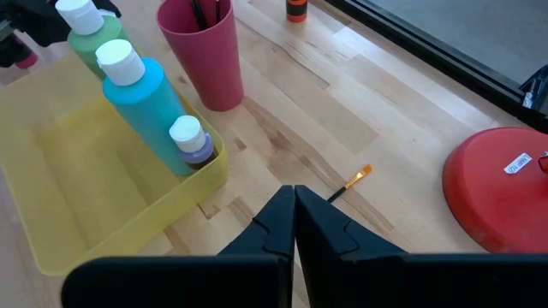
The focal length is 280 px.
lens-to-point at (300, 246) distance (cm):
9.6
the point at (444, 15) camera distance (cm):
168.5
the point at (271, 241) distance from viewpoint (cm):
6.4
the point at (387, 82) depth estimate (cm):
37.4
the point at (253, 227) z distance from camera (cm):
7.2
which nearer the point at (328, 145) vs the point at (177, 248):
point at (177, 248)
